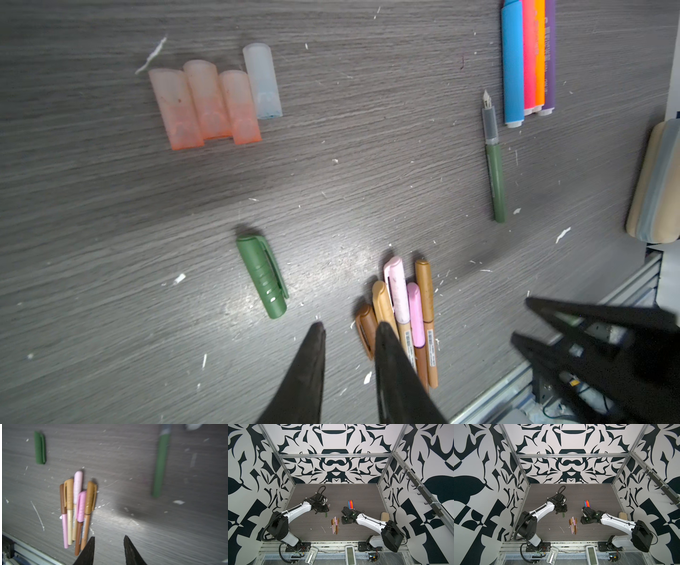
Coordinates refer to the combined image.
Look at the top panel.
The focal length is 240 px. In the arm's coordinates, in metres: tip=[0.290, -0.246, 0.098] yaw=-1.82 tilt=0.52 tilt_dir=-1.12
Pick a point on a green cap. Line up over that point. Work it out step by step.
Green cap: pixel (262, 275)
Where the gripper would land: (296, 260)
Offset right in the picture ≈ -0.025 m
Offset up in the picture ≈ -0.001 m
Picture right, in the arm's axes = (cos(yaw), sin(yaw)) = (cos(-1.82), sin(-1.82)) = (-0.247, -0.969)
Picture up, in the arm's axes = (-sin(yaw), cos(yaw)) = (0.969, -0.247)
Move = offset right * picture right + offset up * picture up = -0.025 * (-0.247, -0.969) + (-0.001) * (0.969, -0.247) = (0.005, 0.024) m
Target = tip + move = (0.290, -0.246) + (0.005, 0.024) = (0.295, -0.222) m
Distance to move = sqrt(0.005^2 + 0.024^2) = 0.025 m
Already lined up (within 0.02 m)? 0.025 >= 0.02, so no
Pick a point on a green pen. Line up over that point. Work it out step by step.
Green pen: pixel (495, 176)
Where the gripper would land: (296, 260)
Offset right in the picture ≈ 0.196 m
Offset up in the picture ≈ 0.055 m
Picture right, in the arm's axes = (cos(yaw), sin(yaw)) = (cos(-1.82), sin(-1.82)) = (-0.247, -0.969)
Picture up, in the arm's axes = (-sin(yaw), cos(yaw)) = (0.969, -0.247)
Move = offset right * picture right + offset up * picture up = 0.196 * (-0.247, -0.969) + 0.055 * (0.969, -0.247) = (0.005, -0.204) m
Target = tip + move = (0.290, -0.246) + (0.005, -0.204) = (0.295, -0.450) m
Distance to move = sqrt(0.005^2 + (-0.204)^2) = 0.204 m
Already lined up (within 0.02 m)? 0.204 >= 0.02, so no
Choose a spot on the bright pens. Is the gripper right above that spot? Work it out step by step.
Bright pens: pixel (526, 59)
Where the gripper would land: (296, 260)
Offset right in the picture ≈ 0.212 m
Offset up in the picture ≈ 0.156 m
Picture right, in the arm's axes = (cos(yaw), sin(yaw)) = (cos(-1.82), sin(-1.82)) = (-0.247, -0.969)
Picture up, in the arm's axes = (-sin(yaw), cos(yaw)) = (0.969, -0.247)
Move = offset right * picture right + offset up * picture up = 0.212 * (-0.247, -0.969) + 0.156 * (0.969, -0.247) = (0.099, -0.244) m
Target = tip + move = (0.290, -0.246) + (0.099, -0.244) = (0.389, -0.490) m
Distance to move = sqrt(0.099^2 + (-0.244)^2) = 0.263 m
Lined up (within 0.02 m)? 0.263 >= 0.02, so no
